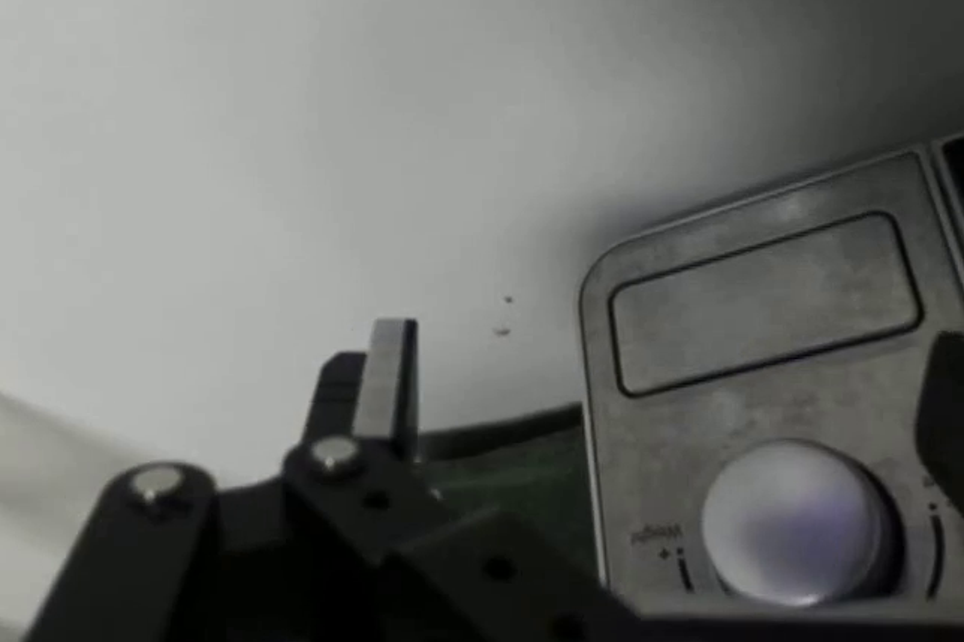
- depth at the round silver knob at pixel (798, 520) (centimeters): 17.3
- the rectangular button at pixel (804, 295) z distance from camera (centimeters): 20.4
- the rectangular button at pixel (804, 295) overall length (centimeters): 5.9
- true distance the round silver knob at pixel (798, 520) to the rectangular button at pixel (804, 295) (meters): 0.050
